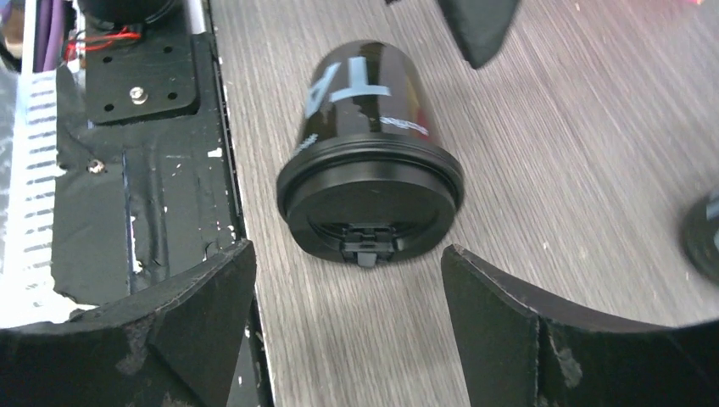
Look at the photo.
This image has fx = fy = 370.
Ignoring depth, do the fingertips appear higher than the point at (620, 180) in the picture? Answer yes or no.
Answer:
No
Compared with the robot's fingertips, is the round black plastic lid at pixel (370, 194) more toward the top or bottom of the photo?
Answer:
Top
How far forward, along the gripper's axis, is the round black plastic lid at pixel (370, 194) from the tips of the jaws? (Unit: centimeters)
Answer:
2.1
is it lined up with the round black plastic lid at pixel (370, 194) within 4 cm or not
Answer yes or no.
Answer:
Yes
